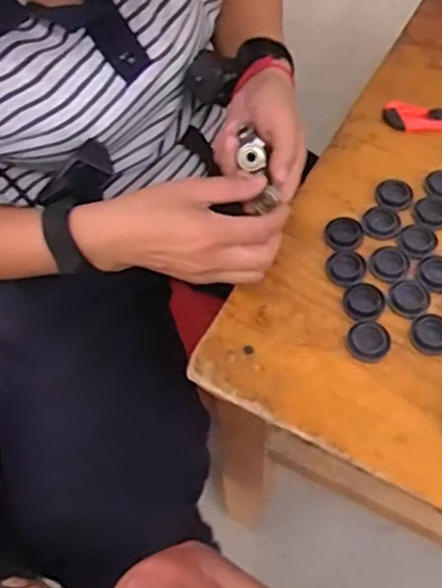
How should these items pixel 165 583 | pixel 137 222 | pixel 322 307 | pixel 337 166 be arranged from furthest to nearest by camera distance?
pixel 337 166 > pixel 322 307 > pixel 137 222 > pixel 165 583

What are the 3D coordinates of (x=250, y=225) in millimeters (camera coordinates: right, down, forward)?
(21, -49, 465)

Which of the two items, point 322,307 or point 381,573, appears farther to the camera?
point 381,573

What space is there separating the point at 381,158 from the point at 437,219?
8.5 cm

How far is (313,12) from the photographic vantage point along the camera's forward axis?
142.6 centimetres

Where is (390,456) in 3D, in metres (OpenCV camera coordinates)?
(0.116, 0.111, 0.458)

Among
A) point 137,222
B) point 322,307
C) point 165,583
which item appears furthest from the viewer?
point 322,307

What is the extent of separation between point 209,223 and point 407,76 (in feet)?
1.03

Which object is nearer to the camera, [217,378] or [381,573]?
[217,378]

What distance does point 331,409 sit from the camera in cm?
47.9

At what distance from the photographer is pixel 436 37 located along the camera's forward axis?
676mm

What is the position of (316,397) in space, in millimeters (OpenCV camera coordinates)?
(70, 75, 483)

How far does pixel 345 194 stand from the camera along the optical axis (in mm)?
569

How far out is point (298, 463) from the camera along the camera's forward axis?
0.59 metres

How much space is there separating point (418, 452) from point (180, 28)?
0.39 m

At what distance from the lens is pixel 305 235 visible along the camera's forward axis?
55.3 cm

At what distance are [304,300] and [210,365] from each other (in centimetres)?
9.1

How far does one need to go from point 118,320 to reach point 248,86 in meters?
0.23

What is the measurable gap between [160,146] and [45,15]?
0.18m

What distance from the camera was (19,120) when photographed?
49.8cm

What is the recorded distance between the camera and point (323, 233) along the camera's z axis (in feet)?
1.81

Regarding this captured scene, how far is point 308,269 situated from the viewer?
537 mm

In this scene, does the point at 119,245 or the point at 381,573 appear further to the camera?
the point at 381,573
